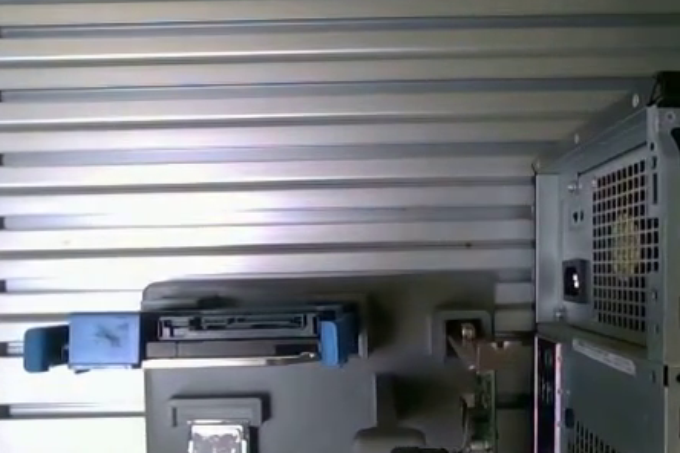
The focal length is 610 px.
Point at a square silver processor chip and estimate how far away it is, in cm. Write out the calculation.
Pixel: (218, 443)
Endpoints: (189, 450), (248, 450)
Size in pixels = 248 - 189 = 59 px
Physical size: about 3.6 cm
Depth = focal length * physical size / size in pixels = 610 * 3.6 / 59 = 37.2 cm
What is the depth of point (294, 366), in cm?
37.0
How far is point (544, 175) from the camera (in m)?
0.365
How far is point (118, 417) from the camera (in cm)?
37.7
